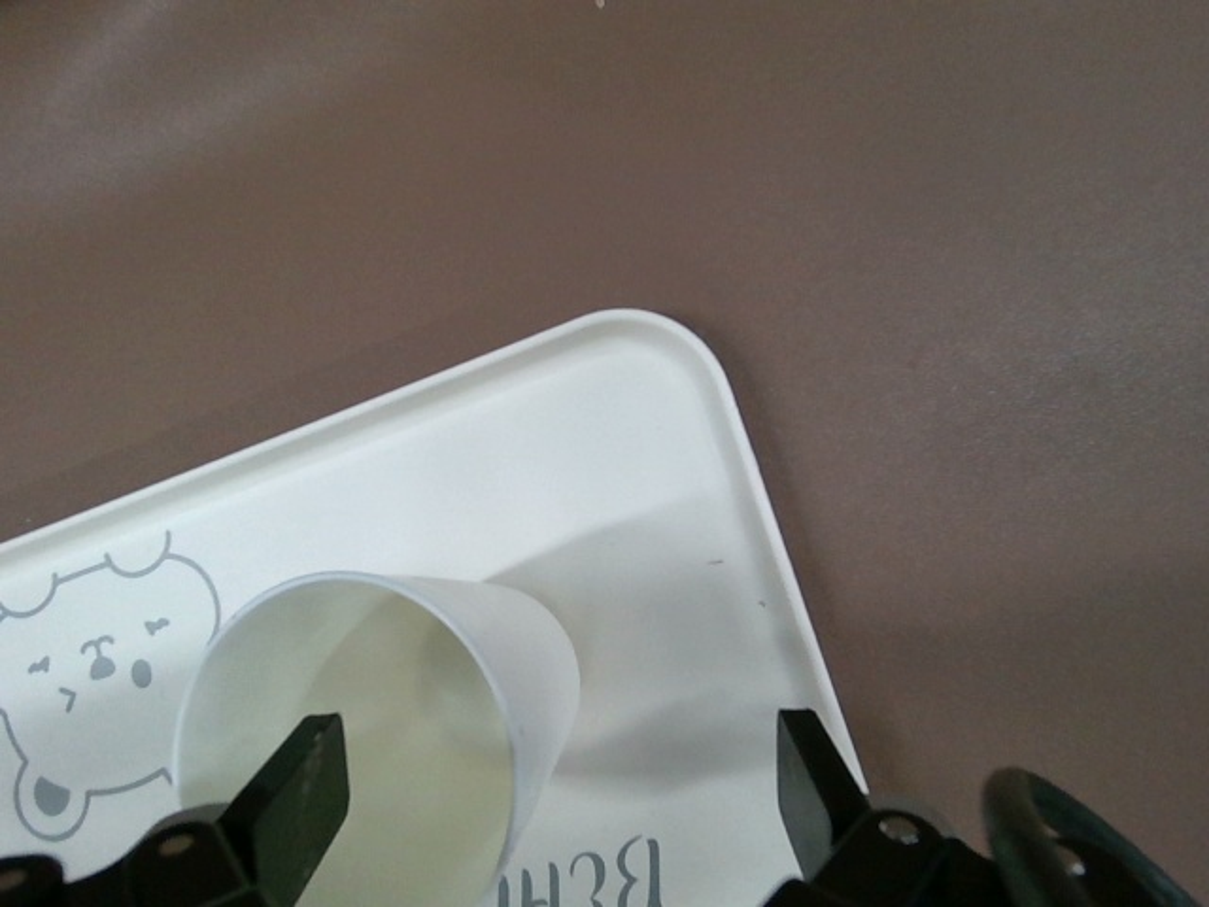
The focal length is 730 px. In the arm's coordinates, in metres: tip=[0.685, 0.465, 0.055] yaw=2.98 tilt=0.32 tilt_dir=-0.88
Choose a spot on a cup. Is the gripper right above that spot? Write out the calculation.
Cup: at (450, 679)
Going straight down, the gripper lands at: (561, 722)
Offset right in the picture ≈ -0.049 m
Offset up in the picture ≈ -0.002 m
Picture right, in the arm's axes = (cos(yaw), sin(yaw)) = (cos(2.98), sin(2.98)) = (-0.987, 0.161)
Picture up, in the arm's axes = (-sin(yaw), cos(yaw)) = (-0.161, -0.987)
Move = offset right × picture right + offset up × picture up = -0.049 × (-0.987, 0.161) + (-0.002) × (-0.161, -0.987) = (0.049, -0.006) m
Target = tip + move = (0.685, 0.465) + (0.049, -0.006) = (0.734, 0.459) m
Length of the move = √(0.049² + (-0.006)²) = 0.049 m
Lined up (within 0.02 m)? 0.049 ≥ 0.02, so no
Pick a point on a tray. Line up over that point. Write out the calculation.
Tray: at (573, 467)
Going straight down, the gripper lands at: (561, 722)
Offset right in the picture ≈ -0.012 m
Offset up in the picture ≈ 0.061 m
Picture right, in the arm's axes = (cos(yaw), sin(yaw)) = (cos(2.98), sin(2.98)) = (-0.987, 0.161)
Picture up, in the arm's axes = (-sin(yaw), cos(yaw)) = (-0.161, -0.987)
Move = offset right × picture right + offset up × picture up = -0.012 × (-0.987, 0.161) + 0.061 × (-0.161, -0.987) = (0.002, -0.062) m
Target = tip + move = (0.685, 0.465) + (0.002, -0.062) = (0.687, 0.403) m
Length of the move = √(0.002² + (-0.062)²) = 0.062 m
Lined up before moving (within 0.02 m)? 0.062 ≥ 0.02, so no
